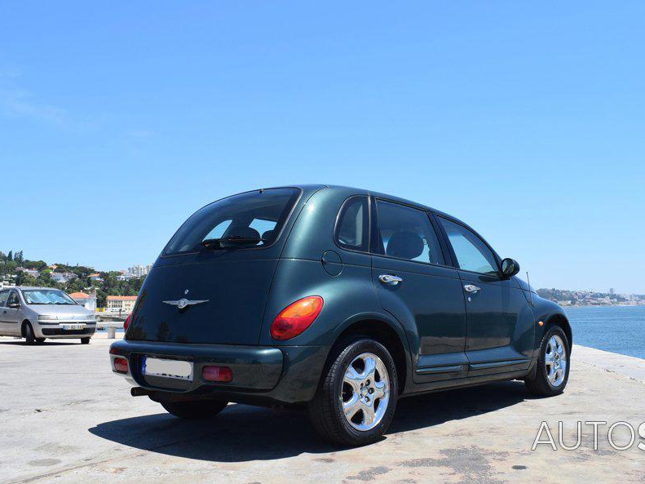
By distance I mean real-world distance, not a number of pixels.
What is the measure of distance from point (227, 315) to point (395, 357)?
1.24m

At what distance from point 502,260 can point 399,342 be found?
6.93 ft

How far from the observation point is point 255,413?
555 cm

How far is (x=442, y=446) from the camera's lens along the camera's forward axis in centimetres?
412

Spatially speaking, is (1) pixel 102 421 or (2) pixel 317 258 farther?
(1) pixel 102 421

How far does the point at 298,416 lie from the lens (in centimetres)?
536

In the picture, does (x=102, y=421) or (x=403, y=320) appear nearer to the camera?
(x=403, y=320)

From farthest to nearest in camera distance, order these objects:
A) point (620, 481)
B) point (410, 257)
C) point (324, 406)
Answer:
point (410, 257)
point (324, 406)
point (620, 481)

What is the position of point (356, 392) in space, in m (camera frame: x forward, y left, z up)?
(4.07, -0.21, -0.94)

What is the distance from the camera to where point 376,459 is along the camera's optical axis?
3.77 meters

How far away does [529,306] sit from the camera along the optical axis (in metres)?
6.23

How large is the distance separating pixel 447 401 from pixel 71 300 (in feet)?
46.8

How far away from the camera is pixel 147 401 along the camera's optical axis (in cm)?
639

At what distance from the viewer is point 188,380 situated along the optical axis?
13.0 feet

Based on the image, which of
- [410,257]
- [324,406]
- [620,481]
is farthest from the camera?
[410,257]

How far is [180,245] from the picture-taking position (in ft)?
15.5

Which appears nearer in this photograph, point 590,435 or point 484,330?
point 590,435

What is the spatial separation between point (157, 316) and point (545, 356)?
386cm

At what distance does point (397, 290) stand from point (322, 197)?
0.83 metres

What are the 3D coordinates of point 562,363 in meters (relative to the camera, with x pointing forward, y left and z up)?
(6.59, -2.44, -1.24)

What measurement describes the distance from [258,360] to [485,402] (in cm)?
312

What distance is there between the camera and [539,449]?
3978 mm

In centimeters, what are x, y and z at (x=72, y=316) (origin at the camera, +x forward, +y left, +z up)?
(1710, 645, -192)
